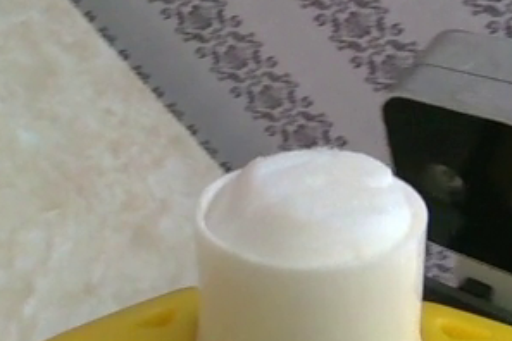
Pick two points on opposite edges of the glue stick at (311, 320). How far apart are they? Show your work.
Physical size ~ 2.1 cm
Edges: (199, 319), (420, 321)
Apparent size = sqrt((420 - 199)**2 + (321 - 319)**2) = 221 px
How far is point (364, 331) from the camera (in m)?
0.060
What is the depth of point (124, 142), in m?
0.649
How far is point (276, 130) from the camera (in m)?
0.783
